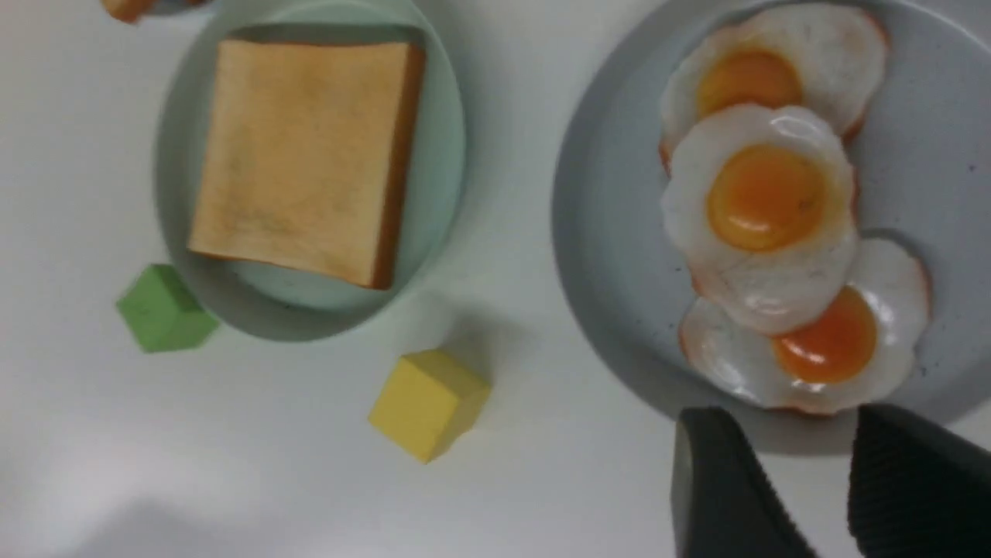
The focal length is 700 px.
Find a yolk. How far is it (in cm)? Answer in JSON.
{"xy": [824, 353], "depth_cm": 26.3}
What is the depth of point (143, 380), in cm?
41.3
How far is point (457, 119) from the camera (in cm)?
32.2
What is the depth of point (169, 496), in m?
0.406
